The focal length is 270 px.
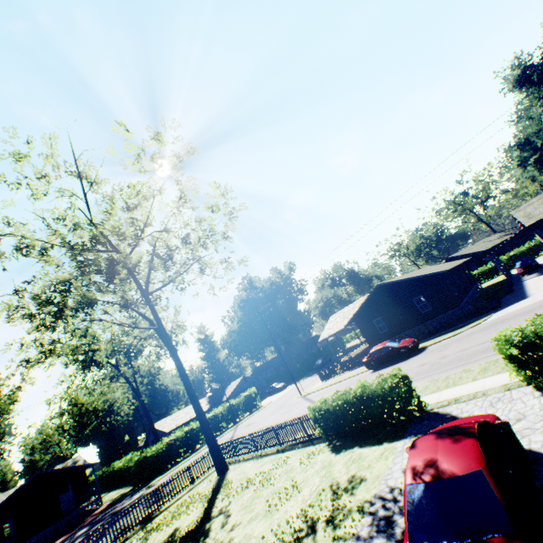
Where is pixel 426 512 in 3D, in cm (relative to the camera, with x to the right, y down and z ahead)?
(237, 370, 416)

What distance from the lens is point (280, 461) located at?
14.2 m

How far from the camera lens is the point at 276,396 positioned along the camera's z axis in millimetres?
45000

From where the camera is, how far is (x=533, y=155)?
1741 inches

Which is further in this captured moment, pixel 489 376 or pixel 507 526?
pixel 489 376

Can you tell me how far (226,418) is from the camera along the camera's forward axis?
1558 inches

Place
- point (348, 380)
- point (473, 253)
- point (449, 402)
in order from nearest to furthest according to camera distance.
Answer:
point (449, 402) < point (348, 380) < point (473, 253)

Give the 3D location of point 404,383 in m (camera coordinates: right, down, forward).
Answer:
(5.32, 4.47, 10.88)

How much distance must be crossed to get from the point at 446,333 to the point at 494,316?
3.73m

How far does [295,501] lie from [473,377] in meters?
8.67

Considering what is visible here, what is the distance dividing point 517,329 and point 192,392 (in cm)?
1855

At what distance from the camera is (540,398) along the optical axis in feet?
25.7

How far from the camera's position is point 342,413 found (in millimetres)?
12547

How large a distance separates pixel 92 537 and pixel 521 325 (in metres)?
23.0

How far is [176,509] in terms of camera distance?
15.7m

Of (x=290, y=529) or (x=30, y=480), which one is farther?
(x=30, y=480)

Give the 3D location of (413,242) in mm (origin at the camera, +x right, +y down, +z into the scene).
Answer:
(40665, -8376, 77688)

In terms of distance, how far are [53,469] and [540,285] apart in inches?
2037

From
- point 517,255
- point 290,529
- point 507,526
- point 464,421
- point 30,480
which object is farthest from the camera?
point 517,255

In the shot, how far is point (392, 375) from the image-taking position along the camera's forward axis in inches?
462

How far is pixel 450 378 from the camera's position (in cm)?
1258

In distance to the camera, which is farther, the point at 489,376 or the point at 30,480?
the point at 30,480

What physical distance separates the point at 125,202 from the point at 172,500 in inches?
775
